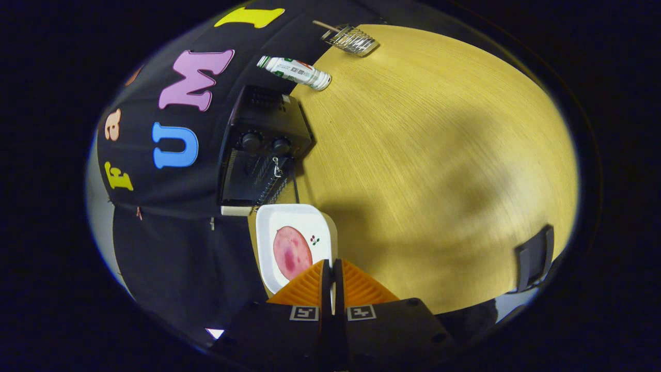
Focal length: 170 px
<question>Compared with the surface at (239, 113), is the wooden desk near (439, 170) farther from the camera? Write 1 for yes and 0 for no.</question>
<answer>0</answer>
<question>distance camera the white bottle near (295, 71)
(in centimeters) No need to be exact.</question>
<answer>28</answer>
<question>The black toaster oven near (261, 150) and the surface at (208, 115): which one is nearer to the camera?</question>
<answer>black toaster oven near (261, 150)</answer>
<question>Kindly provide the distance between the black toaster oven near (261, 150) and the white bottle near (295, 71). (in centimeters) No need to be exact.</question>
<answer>23</answer>
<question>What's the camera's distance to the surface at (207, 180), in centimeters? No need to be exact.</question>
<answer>81</answer>
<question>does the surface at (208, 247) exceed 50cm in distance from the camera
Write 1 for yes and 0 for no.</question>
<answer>1</answer>
